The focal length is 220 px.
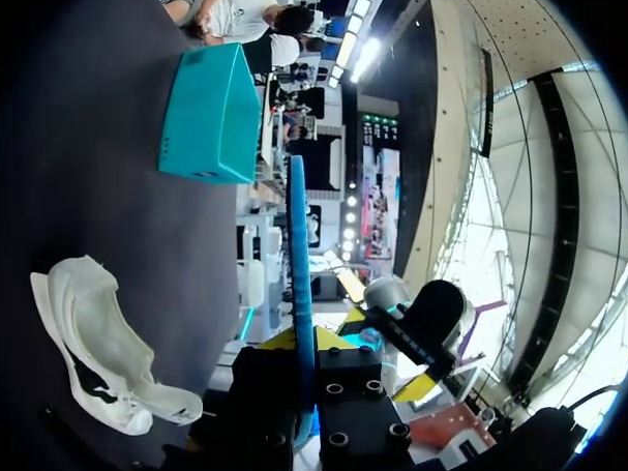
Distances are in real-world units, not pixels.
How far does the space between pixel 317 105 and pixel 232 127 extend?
19.415ft

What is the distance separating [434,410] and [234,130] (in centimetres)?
350.6

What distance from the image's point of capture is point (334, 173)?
20.696 ft

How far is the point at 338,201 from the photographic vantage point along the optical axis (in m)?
6.49

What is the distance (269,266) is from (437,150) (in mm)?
5116

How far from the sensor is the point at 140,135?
26.2cm

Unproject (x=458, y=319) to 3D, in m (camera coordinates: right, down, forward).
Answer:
(0.174, 0.098, 0.205)

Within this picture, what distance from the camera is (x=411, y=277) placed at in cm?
604.0

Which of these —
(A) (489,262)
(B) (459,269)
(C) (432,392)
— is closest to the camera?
(C) (432,392)

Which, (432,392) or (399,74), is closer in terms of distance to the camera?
(432,392)

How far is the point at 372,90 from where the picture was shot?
5721mm

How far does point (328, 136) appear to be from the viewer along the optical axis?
604.2 centimetres

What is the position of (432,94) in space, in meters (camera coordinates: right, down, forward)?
(3.431, -4.060, 4.642)

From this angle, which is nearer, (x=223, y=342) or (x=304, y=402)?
(x=304, y=402)

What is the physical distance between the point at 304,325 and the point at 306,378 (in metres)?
0.02

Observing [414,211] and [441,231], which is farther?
[414,211]

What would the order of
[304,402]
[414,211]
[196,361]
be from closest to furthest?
[304,402]
[196,361]
[414,211]

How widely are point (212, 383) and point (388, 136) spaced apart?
23.813ft

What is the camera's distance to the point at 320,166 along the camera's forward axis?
622.0 centimetres

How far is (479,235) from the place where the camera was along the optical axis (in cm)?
457.5

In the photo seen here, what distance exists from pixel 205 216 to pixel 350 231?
6185 mm

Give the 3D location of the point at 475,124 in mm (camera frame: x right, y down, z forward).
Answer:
(4284, -2964, 4066)

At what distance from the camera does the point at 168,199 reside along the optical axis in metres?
0.40
